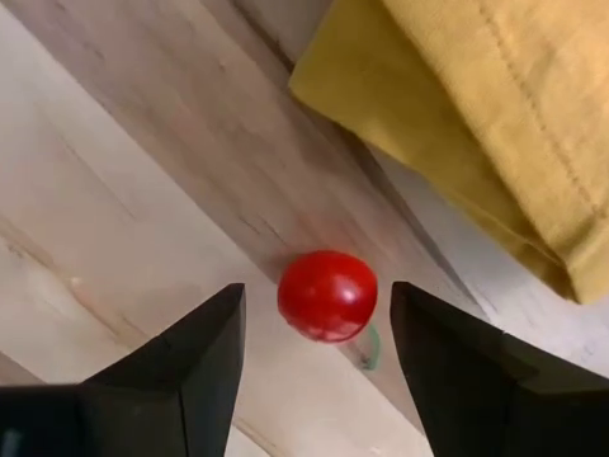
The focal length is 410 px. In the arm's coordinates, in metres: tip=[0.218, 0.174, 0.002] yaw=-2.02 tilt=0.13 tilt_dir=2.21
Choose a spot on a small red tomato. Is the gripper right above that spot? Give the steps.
Small red tomato: at (329, 284)
Spot straight below the gripper: (324, 298)
Gap right in the picture ≈ 0.001 m
Gap up in the picture ≈ 0.008 m
Picture right, in the arm's axes = (cos(yaw), sin(yaw)) = (cos(-2.02), sin(-2.02)) = (-0.434, -0.901)
Picture up, in the arm's axes = (-sin(yaw), cos(yaw)) = (0.901, -0.434)
Move = gap right × picture right + gap up × picture up = 0.001 × (-0.434, -0.901) + 0.008 × (0.901, -0.434) = (0.007, -0.004) m
Goal = tip + move = (0.218, 0.174) + (0.007, -0.004) = (0.225, 0.170) m
Length of the move = √(0.007² + (-0.004)²) = 0.008 m
Lined up (within 0.02 m)? 0.008 < 0.02, so yes
